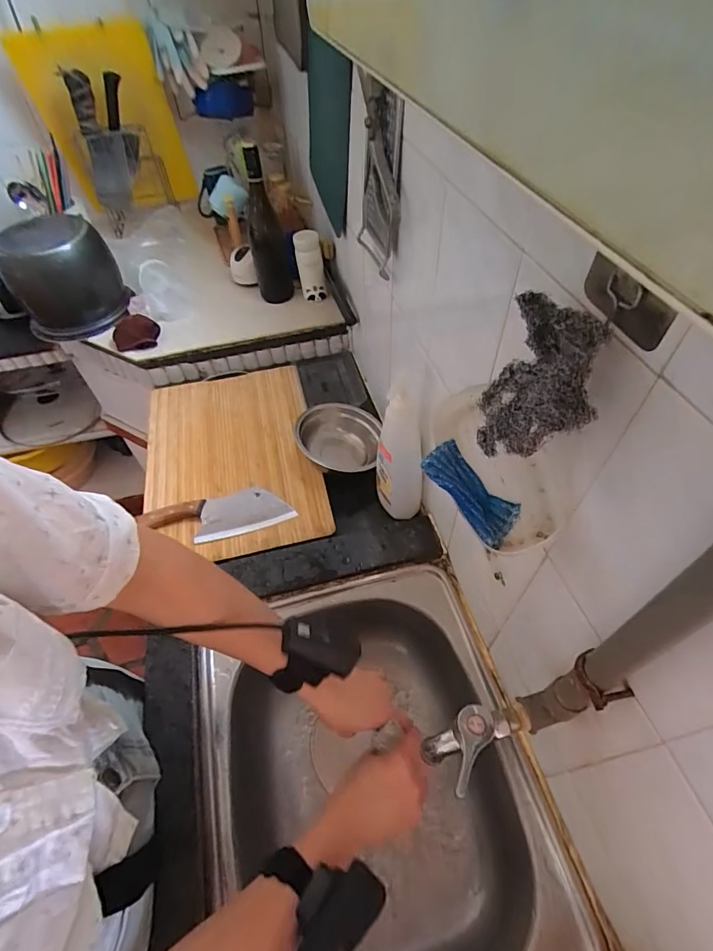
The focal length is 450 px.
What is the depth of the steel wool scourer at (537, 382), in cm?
29.1
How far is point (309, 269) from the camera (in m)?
0.948
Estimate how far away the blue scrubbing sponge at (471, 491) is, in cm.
37.9
